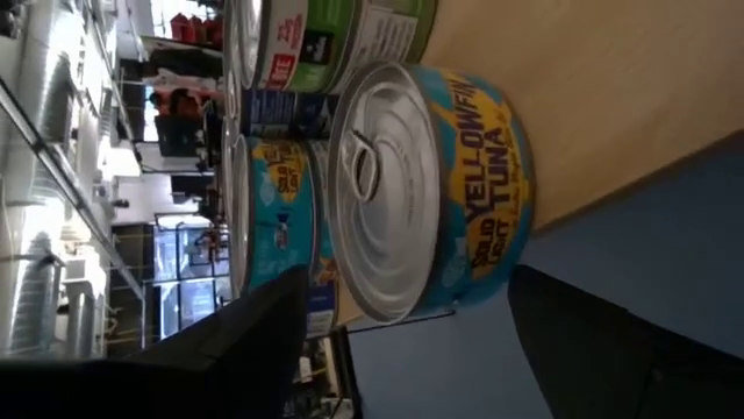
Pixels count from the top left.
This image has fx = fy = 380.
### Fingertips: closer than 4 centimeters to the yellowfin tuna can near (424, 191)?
yes

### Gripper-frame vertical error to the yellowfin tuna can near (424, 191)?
up 2.4 centimeters

